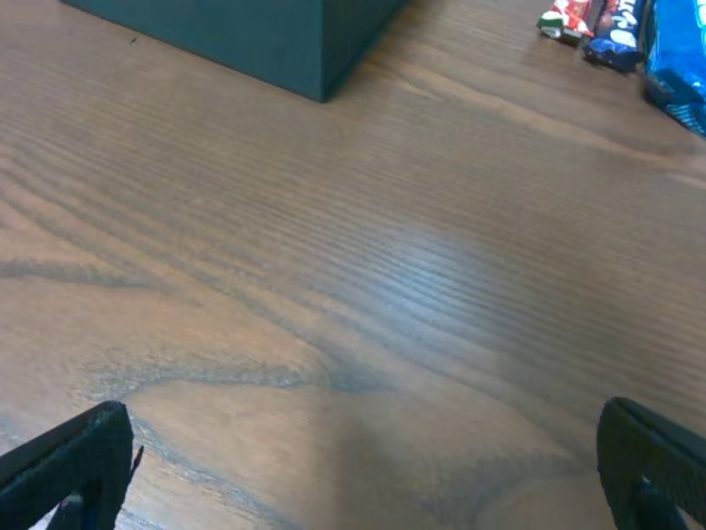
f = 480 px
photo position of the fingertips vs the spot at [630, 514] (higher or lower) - higher
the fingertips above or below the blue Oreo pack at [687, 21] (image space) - below
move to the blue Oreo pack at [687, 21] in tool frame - right: 20 centimetres; up: 9 centimetres; forward: 26 centimetres
